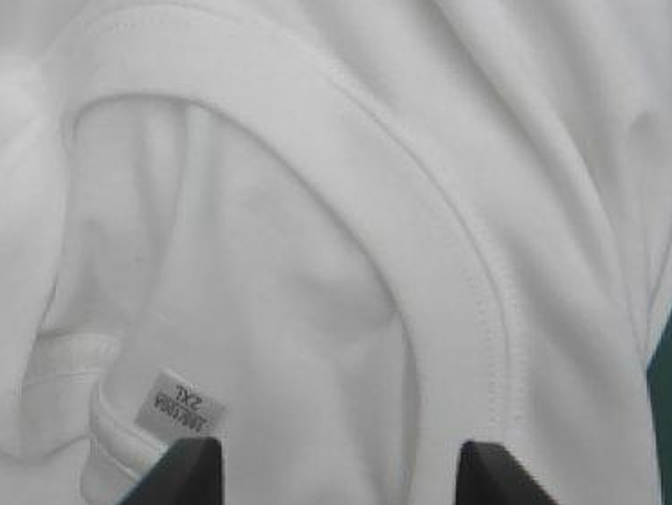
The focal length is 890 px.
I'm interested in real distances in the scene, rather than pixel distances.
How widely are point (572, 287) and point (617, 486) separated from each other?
44 millimetres

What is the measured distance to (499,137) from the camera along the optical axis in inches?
7.18

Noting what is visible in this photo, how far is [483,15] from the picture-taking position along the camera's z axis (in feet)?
0.570

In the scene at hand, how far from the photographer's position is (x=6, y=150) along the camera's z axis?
20.1 centimetres

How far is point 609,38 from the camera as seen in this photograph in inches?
6.59

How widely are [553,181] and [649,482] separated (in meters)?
0.065

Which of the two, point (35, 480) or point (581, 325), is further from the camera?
point (35, 480)

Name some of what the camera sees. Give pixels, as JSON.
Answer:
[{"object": "T-shirt", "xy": [296, 152]}]

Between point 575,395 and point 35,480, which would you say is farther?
point 35,480

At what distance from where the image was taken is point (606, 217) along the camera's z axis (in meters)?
0.177

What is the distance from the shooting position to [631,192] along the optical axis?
0.580 feet

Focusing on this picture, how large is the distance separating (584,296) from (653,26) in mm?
53

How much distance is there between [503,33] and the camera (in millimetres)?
174

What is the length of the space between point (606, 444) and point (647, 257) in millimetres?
39

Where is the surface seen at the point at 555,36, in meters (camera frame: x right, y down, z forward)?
(0.042, -0.041, 0.171)

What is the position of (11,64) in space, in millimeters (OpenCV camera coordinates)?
(-75, -43, 207)

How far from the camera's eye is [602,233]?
0.574 ft
